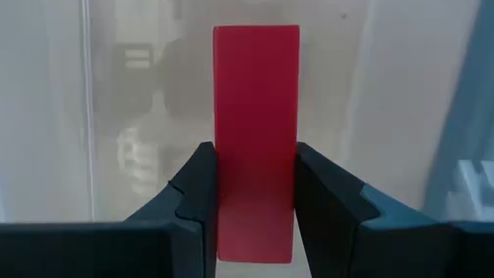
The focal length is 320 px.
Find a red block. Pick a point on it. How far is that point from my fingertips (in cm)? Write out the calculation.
Where the fingertips would meet: pixel (251, 159), depth ≈ 11.0 cm
Red block: pixel (255, 49), depth ≈ 9.3 cm
Forward = object depth − fingertip depth = 9.3 − 11.0 = -1.7 cm
Right of the fingertips ≈ 0.0 cm
Down from the fingertips ≈ -3.5 cm
Distance = √(forward² + right² + down²) = √((-1.7)² + 0.0² + (-3.5)²) = 3.9 cm
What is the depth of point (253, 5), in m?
0.143
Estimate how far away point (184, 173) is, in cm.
7.9
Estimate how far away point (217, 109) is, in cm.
9.7
